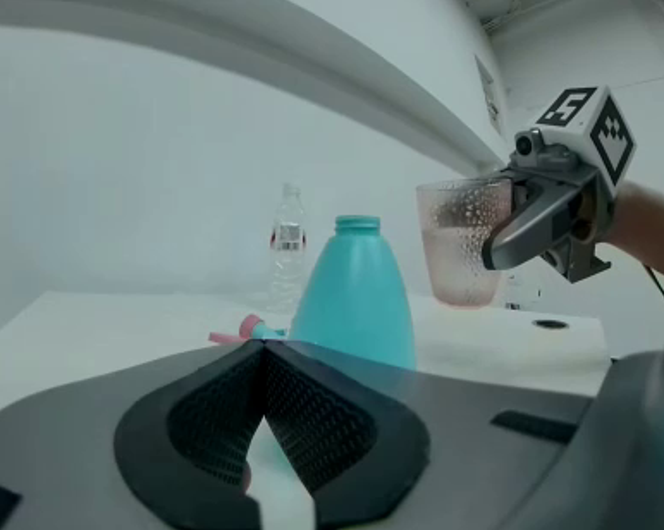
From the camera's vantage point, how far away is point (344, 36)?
598 mm

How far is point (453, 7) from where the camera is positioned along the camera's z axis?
1.362 metres

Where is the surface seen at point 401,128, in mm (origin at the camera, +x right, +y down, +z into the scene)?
(323, -570, 1042)

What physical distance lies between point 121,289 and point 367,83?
101.7 centimetres

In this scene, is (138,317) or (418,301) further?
(418,301)

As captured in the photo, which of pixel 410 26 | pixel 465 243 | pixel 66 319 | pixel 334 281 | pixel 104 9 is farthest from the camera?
pixel 410 26

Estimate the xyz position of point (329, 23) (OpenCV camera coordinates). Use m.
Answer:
(0.034, -0.656, 0.543)

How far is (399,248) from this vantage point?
1067 mm

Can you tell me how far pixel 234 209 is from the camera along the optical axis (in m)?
0.584

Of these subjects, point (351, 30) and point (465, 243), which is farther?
point (351, 30)

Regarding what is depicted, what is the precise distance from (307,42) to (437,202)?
29.27 inches

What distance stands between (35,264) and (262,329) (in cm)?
48.2

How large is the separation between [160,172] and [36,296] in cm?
37.7

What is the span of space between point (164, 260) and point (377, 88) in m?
0.947

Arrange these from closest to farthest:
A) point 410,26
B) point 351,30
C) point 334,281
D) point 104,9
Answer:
1. point 334,281
2. point 104,9
3. point 351,30
4. point 410,26

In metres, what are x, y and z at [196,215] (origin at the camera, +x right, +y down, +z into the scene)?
(-0.301, -0.105, 0.522)

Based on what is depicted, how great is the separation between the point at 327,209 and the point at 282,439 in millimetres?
727

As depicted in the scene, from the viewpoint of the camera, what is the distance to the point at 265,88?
0.599 meters

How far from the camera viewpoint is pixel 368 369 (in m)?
0.099

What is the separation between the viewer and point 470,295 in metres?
0.203

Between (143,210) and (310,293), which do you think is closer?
(310,293)

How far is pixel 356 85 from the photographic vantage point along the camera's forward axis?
2.762 feet

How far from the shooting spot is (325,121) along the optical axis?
75.4cm
